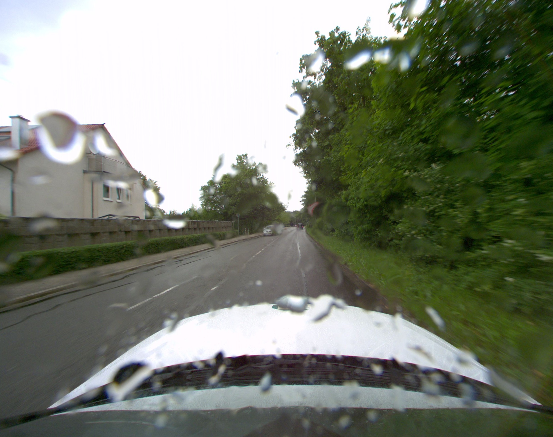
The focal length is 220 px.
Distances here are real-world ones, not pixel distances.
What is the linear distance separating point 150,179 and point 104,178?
96.4ft

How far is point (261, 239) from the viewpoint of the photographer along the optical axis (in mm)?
23181

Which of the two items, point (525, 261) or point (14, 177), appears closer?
point (525, 261)

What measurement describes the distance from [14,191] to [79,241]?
6837 millimetres

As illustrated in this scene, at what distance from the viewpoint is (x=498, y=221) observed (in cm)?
305

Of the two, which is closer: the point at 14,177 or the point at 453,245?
the point at 453,245

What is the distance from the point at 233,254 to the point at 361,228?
6.78 m

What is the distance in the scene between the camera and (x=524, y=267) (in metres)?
2.58

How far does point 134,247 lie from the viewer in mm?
11543

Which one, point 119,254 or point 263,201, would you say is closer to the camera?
point 119,254

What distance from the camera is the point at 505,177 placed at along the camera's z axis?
10.3ft

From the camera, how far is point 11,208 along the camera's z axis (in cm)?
1285

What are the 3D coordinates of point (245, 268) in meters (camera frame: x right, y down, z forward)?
(-1.05, 1.70, 7.52)

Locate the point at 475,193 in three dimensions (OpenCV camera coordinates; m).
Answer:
(3.88, -0.47, 4.08)

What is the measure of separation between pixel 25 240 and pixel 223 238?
634 inches

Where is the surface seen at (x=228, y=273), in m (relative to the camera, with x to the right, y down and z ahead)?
(-1.49, 1.68, 6.88)

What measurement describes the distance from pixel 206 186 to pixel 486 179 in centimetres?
4108

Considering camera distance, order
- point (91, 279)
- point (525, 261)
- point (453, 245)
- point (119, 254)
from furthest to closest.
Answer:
point (119, 254)
point (91, 279)
point (453, 245)
point (525, 261)

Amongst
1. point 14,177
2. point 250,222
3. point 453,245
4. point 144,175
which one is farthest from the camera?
point 144,175

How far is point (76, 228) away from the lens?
9.79 meters

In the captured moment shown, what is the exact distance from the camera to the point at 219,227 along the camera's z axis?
84.5 ft

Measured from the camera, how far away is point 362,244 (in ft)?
28.8

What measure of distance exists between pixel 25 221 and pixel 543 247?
13.3 meters
